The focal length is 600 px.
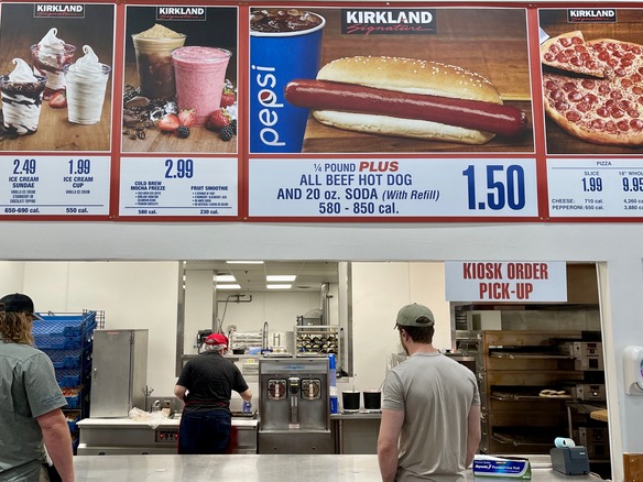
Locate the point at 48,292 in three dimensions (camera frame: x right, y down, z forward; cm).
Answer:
(-315, 59, 683)

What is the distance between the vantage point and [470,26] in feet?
11.2

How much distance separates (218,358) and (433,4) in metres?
3.07

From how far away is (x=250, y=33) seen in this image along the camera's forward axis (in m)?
3.35

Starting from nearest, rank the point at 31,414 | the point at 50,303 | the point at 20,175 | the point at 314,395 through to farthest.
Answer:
the point at 31,414 → the point at 20,175 → the point at 314,395 → the point at 50,303

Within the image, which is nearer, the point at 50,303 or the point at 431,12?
the point at 431,12

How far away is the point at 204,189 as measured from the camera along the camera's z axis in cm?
319

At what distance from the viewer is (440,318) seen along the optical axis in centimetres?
675

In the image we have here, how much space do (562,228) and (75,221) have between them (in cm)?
260

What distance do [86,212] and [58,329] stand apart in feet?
11.2

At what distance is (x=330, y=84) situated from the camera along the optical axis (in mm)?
3322

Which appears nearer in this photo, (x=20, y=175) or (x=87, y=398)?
(x=20, y=175)

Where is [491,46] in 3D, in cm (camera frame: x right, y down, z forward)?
(95, -109, 341)

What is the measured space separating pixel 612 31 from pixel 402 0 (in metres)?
1.20

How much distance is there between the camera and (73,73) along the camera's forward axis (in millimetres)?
3249

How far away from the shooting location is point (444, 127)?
332 centimetres

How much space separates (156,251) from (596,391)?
473cm

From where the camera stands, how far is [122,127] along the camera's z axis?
3.20m

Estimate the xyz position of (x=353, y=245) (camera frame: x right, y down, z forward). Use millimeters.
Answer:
(172, 27, 3217)

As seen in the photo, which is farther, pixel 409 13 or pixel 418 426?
pixel 409 13

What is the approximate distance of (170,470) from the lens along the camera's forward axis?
10.6 feet

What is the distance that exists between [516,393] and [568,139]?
3.71 meters

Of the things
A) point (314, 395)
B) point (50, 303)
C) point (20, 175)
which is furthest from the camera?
point (50, 303)
